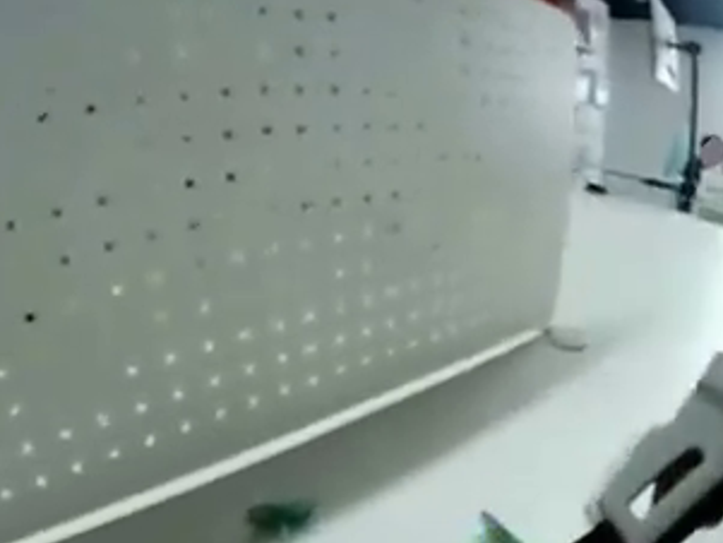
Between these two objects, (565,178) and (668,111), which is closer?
(565,178)

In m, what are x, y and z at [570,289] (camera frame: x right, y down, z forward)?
(0.316, 0.015, 0.733)

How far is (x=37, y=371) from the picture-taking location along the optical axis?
0.238 meters

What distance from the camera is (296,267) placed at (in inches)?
13.29

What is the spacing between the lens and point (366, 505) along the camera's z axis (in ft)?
1.010

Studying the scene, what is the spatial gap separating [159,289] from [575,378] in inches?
15.57

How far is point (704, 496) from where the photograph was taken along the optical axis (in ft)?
0.349

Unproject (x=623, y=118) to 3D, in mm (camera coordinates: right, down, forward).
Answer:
(2659, -1700, 4627)

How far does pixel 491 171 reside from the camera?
0.444 m

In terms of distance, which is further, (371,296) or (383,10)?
(371,296)

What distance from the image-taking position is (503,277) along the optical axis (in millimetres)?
496

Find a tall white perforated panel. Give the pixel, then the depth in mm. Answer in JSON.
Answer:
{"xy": [145, 212], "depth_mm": 264}

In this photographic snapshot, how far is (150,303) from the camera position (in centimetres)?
27.7

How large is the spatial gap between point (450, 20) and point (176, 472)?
39.5 centimetres

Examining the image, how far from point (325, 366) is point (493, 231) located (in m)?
0.206

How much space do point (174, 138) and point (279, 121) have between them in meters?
0.067

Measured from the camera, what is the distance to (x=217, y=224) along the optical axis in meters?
0.294

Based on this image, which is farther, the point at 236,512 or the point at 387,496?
the point at 387,496
